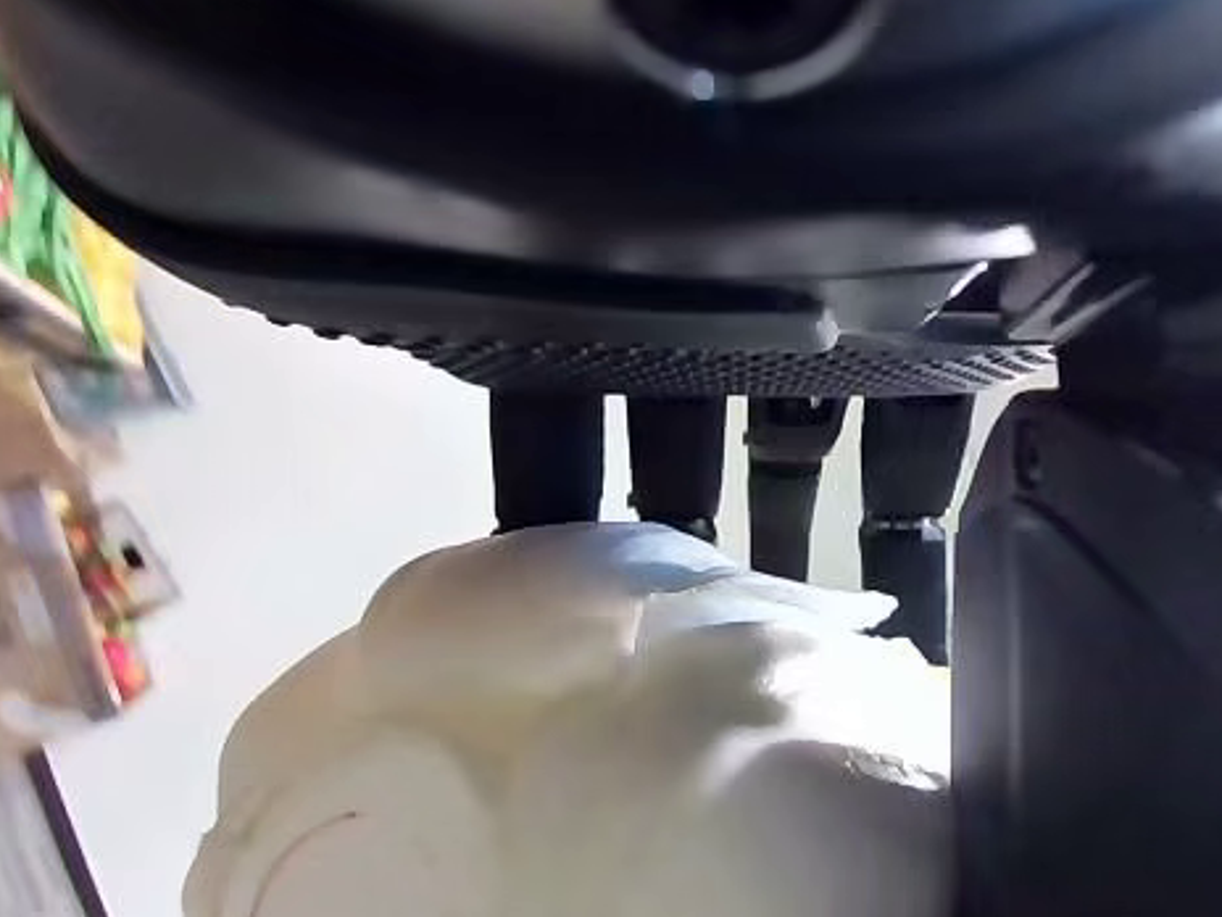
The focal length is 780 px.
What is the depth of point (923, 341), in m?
0.07
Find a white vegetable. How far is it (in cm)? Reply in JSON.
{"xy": [578, 844], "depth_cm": 6.6}
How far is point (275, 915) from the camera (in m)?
0.07
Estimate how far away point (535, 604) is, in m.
0.08
